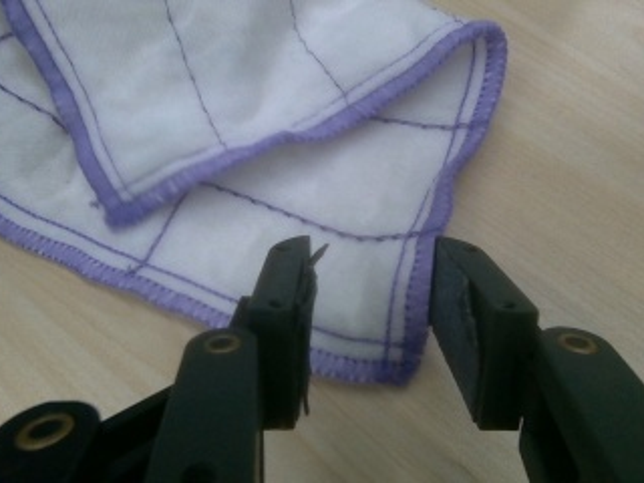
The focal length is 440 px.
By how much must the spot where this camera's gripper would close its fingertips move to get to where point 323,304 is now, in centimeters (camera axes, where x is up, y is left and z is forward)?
(-1.0, 1.1, 0.0)

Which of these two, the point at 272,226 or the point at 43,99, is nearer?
the point at 272,226

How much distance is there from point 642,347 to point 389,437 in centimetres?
7.5

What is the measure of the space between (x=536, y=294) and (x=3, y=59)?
0.663 ft

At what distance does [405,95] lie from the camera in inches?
5.79

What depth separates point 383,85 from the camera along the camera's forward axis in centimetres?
14.5

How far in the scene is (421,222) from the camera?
116mm

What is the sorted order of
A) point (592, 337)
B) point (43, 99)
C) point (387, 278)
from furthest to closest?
point (43, 99), point (387, 278), point (592, 337)

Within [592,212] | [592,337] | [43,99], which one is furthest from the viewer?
[43,99]

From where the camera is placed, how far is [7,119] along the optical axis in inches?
6.33

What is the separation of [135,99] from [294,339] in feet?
0.372

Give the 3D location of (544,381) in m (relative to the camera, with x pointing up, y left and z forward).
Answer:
(-0.020, -0.032, 0.062)

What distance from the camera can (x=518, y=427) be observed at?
0.072 m

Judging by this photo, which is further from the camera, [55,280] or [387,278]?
[55,280]

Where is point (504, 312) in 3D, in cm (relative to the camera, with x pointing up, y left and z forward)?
(-1.1, -2.9, 6.8)

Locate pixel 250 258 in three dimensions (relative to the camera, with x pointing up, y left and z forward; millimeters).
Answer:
(-5, 20, 125)

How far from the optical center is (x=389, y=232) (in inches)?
4.62

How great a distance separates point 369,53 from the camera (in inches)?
5.93

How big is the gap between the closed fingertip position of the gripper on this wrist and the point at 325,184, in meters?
0.032

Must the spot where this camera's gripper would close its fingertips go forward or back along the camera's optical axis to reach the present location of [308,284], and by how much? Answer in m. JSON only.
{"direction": "back", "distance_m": 0.028}

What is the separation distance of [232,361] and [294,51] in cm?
12.7

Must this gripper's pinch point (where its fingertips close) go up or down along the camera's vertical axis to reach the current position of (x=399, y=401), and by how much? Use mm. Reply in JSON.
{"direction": "down", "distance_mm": 38}

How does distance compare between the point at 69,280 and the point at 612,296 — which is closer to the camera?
the point at 612,296

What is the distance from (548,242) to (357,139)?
0.221 ft

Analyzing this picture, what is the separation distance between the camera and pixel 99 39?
14.8 centimetres

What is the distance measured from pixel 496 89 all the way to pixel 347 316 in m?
0.093

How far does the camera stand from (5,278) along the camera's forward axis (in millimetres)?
150
